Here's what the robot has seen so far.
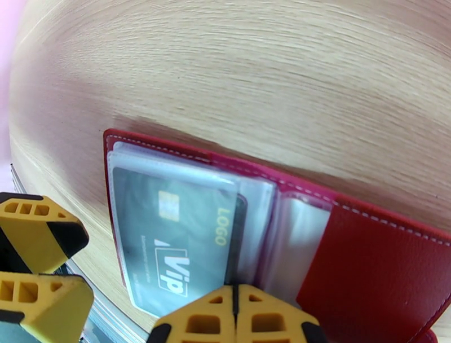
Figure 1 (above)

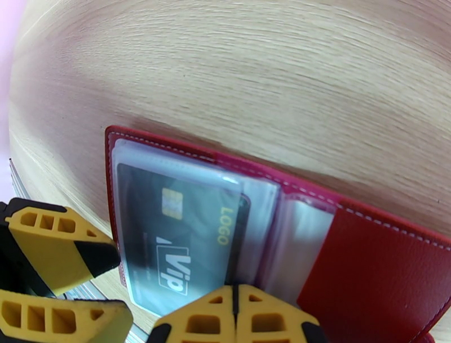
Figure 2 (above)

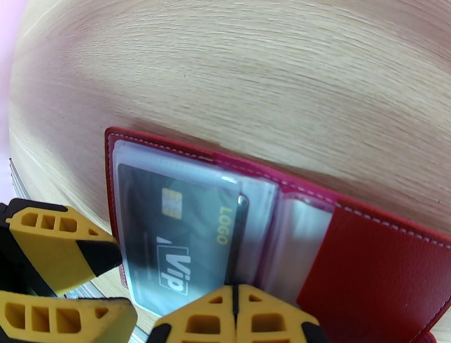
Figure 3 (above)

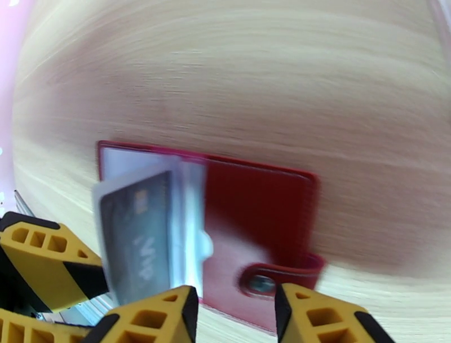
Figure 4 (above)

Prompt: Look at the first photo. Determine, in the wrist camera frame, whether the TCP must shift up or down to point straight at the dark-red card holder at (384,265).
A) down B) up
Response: B

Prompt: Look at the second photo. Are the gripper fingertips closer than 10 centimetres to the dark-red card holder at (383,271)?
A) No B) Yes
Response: B

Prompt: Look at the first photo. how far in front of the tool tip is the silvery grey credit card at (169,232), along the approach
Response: 1.2 centimetres

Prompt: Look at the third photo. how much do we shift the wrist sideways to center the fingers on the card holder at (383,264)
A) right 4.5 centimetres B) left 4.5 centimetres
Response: A

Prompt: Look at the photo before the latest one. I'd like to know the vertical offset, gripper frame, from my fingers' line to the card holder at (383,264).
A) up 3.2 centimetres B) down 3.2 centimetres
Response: A

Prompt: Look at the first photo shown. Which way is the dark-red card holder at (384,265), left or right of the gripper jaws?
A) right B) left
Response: A

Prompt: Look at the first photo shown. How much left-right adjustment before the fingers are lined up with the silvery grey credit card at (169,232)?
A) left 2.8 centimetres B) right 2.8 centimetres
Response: A

